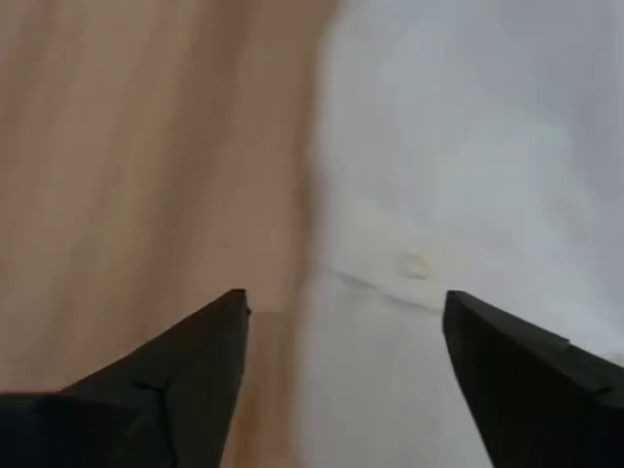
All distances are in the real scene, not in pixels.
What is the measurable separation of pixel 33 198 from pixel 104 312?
6.7 cm

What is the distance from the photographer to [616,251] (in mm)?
245

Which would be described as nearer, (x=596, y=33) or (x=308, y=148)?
(x=308, y=148)

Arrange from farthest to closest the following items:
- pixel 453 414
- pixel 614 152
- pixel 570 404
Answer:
1. pixel 614 152
2. pixel 453 414
3. pixel 570 404

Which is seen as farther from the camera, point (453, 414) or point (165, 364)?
point (453, 414)

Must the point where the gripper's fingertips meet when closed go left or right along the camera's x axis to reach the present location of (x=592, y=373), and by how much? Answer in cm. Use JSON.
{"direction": "right", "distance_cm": 3.2}

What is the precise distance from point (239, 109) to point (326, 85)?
0.179 feet

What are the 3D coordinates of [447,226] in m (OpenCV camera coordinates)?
(0.075, -0.004, 0.232)

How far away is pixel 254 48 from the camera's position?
0.250 metres

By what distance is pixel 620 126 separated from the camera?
275 mm

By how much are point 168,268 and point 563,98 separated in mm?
268

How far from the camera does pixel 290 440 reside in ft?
0.606

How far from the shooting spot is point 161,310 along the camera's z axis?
0.639 feet

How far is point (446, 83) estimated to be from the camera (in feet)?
0.864

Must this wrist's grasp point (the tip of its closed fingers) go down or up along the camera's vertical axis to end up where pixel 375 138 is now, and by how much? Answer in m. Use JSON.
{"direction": "up", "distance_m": 0.075}

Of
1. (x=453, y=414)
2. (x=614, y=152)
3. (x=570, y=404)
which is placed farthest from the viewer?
(x=614, y=152)

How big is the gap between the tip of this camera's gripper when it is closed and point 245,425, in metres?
0.107

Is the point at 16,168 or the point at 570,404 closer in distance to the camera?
the point at 570,404

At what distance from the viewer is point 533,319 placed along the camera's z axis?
0.222 meters

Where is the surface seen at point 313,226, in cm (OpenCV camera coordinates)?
(0.1, -0.4, 22.0)

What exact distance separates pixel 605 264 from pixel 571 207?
0.038 m

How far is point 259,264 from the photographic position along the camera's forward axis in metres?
0.209

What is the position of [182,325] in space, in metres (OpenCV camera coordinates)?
(-0.025, 0.018, 0.082)

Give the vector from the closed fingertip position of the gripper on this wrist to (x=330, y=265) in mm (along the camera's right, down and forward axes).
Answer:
(-2, -4, 105)

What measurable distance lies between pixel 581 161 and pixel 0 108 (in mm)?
332

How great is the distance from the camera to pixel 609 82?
0.937 ft

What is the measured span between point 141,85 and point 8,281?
119 mm
